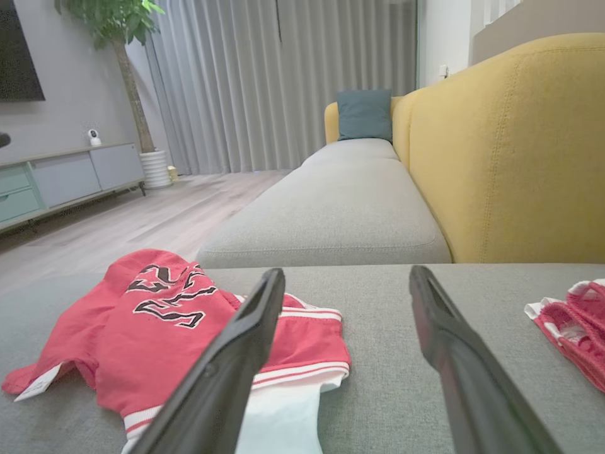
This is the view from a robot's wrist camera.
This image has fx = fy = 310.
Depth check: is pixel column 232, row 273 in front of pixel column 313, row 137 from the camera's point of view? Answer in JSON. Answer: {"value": true}
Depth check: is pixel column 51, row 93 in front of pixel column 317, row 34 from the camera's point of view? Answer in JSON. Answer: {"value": true}
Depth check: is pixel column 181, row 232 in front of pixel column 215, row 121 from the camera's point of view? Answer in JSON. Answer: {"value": true}
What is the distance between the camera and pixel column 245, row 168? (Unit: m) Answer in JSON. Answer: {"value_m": 4.00}
